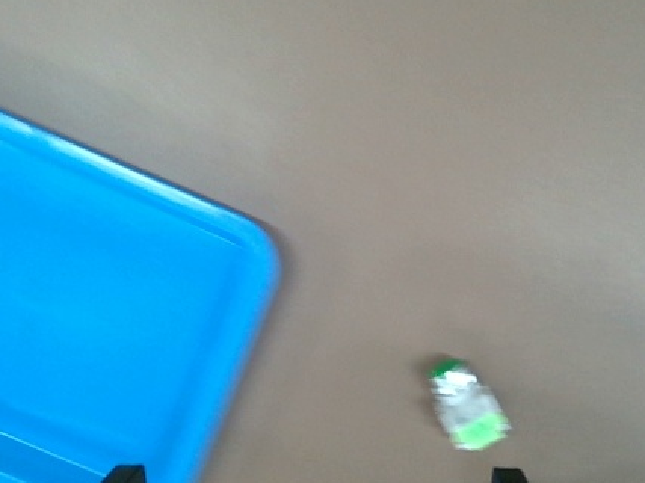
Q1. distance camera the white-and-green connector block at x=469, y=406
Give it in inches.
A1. Roughly 16.1 in from the viewpoint.

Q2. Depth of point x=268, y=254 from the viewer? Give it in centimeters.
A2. Maybe 41.1 cm.

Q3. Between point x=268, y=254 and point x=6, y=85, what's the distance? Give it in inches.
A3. The distance is about 9.0 in.

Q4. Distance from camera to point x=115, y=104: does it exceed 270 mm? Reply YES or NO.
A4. YES

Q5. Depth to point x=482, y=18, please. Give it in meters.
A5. It's roughly 0.414 m from the lens.

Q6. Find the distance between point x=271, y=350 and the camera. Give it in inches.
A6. I'd estimate 17.5 in.

